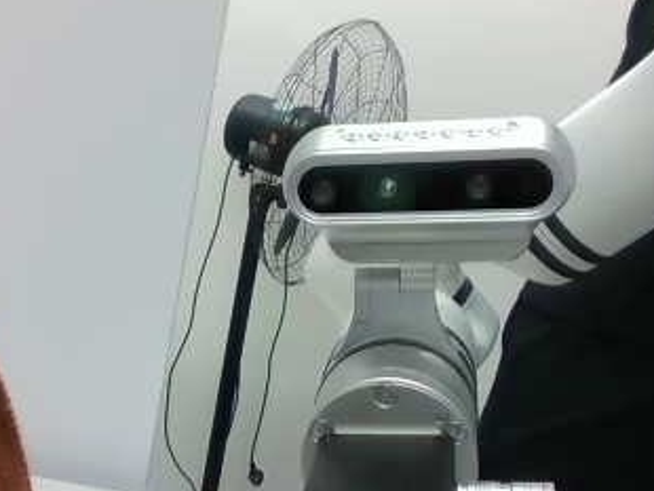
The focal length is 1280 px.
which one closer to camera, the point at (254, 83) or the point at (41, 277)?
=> point at (41, 277)
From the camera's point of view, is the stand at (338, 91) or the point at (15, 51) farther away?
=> stand at (338, 91)
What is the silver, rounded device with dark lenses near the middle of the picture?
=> It looks like a depth camera mounted on a robot arm.
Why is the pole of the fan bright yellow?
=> The fan's pole isn't yellow; it's black.
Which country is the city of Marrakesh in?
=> Marrakesh is in Morocco.
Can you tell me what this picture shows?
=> It shows a silver camera module on a robot arm up close, with a black pedestal fan and its hanging cords against a pale wall behind it.
